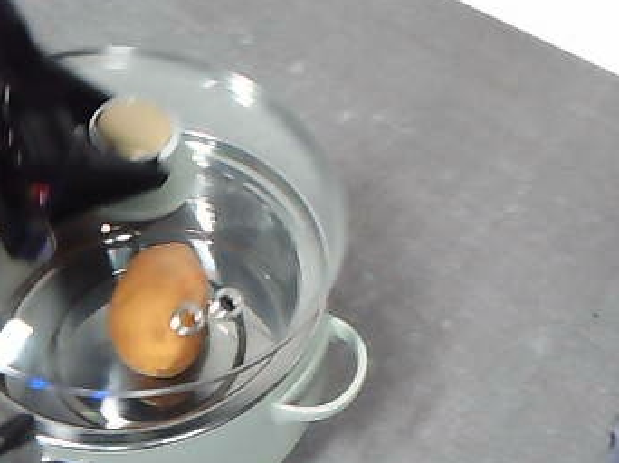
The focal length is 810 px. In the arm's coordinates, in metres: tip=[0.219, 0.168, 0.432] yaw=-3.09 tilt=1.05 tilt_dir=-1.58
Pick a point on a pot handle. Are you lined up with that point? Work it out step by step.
Pot handle: pixel (341, 330)
Where the gripper would land if lowered vertically: below the picture
Gap right in the picture: about 0.040 m
Gap up in the picture: about 0.223 m
Picture right, in the arm's axes = (cos(yaw), sin(yaw)) = (cos(-3.09), sin(-3.09)) = (-0.999, -0.052)
Picture up, in the arm's axes = (-sin(yaw), cos(yaw)) = (0.052, -0.999)
Move = gap right * picture right + gap up * picture up = 0.040 * (-0.999, -0.052) + 0.223 * (0.052, -0.999) = (-0.028, -0.225) m
Goal = tip + move = (0.219, 0.168) + (-0.028, -0.225) = (0.191, -0.057) m
Distance to move = sqrt((-0.028)^2 + (-0.225)^2) = 0.227 m
Lined up (within 0.02 m)? 0.227 >= 0.02, so no
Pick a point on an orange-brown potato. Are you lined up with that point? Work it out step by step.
Orange-brown potato: pixel (163, 279)
Where the gripper would land if lowered vertically: below the picture
Gap right in the picture: about -0.073 m
Gap up in the picture: about 0.257 m
Picture right, in the arm's axes = (cos(yaw), sin(yaw)) = (cos(-3.09), sin(-3.09)) = (-0.999, -0.052)
Picture up, in the arm's axes = (-sin(yaw), cos(yaw)) = (0.052, -0.999)
Move = gap right * picture right + gap up * picture up = -0.073 * (-0.999, -0.052) + 0.257 * (0.052, -0.999) = (0.086, -0.253) m
Goal = tip + move = (0.219, 0.168) + (0.086, -0.253) = (0.305, -0.085) m
Distance to move = sqrt(0.086^2 + (-0.253)^2) = 0.267 m
Lined up (within 0.02 m)? 0.267 >= 0.02, so no
